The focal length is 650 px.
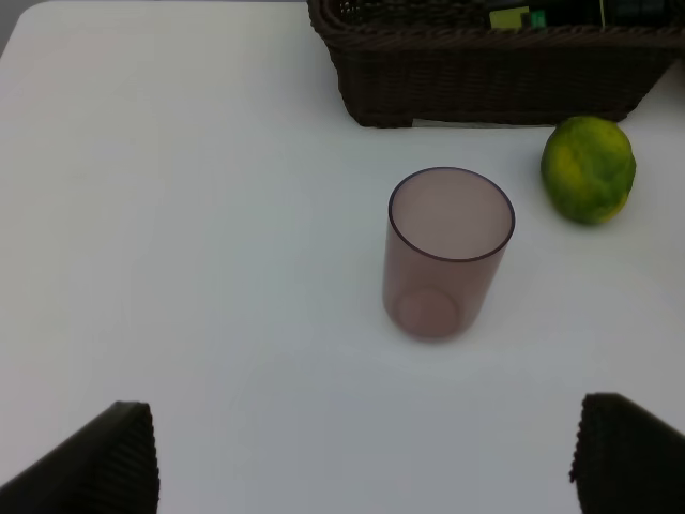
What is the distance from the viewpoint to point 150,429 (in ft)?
0.393

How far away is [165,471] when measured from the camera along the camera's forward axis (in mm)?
353

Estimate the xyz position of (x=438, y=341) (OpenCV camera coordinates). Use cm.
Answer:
(5.7, 5.1, 40.8)

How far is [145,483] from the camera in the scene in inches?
4.56

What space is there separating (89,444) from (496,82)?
439 millimetres

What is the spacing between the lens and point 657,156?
0.514 metres

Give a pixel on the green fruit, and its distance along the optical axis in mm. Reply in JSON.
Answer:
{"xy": [589, 169], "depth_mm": 430}

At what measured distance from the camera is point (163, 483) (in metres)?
0.350

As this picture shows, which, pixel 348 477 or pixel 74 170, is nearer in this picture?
pixel 348 477

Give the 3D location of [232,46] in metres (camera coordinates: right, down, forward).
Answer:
(-0.105, -0.195, 0.596)

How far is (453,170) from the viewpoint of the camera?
359 millimetres

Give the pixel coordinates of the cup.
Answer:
(446, 251)

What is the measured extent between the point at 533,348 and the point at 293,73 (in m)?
0.321

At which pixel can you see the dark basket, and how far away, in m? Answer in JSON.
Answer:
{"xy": [481, 87], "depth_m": 0.487}

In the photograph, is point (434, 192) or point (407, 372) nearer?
point (434, 192)

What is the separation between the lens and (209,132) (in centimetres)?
52.3

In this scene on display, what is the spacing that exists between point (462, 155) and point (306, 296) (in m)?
0.181

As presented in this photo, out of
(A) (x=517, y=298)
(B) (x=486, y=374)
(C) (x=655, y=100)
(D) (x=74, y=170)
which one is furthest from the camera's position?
(C) (x=655, y=100)

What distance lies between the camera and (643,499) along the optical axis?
9.8 centimetres

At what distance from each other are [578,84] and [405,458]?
304 mm
